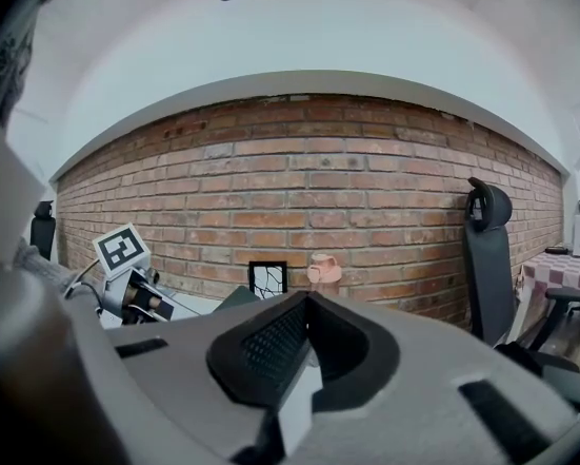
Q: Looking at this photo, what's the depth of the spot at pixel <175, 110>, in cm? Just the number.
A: 42.8
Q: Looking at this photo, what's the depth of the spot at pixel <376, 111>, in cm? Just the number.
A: 39.5
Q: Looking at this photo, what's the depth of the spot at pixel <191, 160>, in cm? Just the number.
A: 49.8
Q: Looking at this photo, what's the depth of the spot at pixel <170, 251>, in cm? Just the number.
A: 53.1
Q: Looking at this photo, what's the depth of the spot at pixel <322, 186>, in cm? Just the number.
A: 44.5
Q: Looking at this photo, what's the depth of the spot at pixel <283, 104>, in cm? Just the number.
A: 43.8
